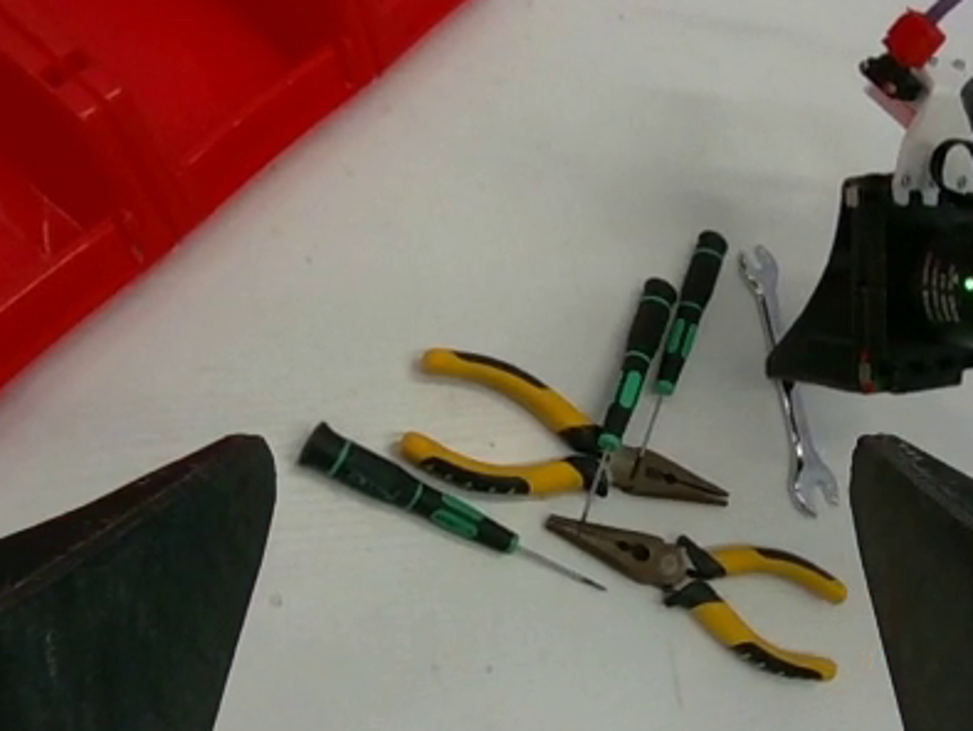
[request] Looking from the camera, where would a wedge on the wrench at column 806, row 470 stop it from drifting sideways into the screwdriver at column 329, row 455, left or right?
[reply] left
[request] From the camera's view, if a tape measure were pulled out from the screwdriver at column 329, row 455 to reach the gripper, which way would it extend, right or left?
[reply] right
[request] If the pliers at column 648, row 475 were turned to face toward the wrench at column 806, row 470, which way would it face in the image, left or right?
[reply] right
